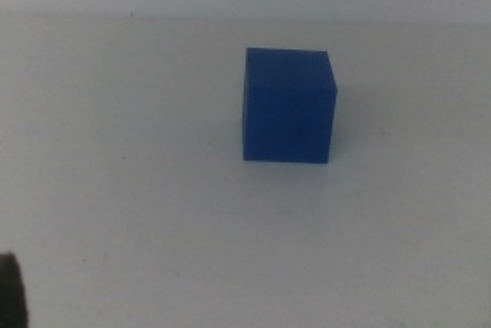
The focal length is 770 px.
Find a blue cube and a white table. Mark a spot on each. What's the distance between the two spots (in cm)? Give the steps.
Blue cube: pixel (290, 103), depth ≈ 43.9 cm
White table: pixel (38, 188), depth ≈ 43.3 cm
Difference in the image plane ≈ 15.0 cm
Depth difference = 43.9 - 43.3 = 0.6 cm
Straight-line distance = √(difference in the image plane² + depth difference²) = √(15.0² + 0.6²) = 15.0 cm
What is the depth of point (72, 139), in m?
0.480
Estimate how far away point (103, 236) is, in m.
0.398
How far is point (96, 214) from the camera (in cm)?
41.4
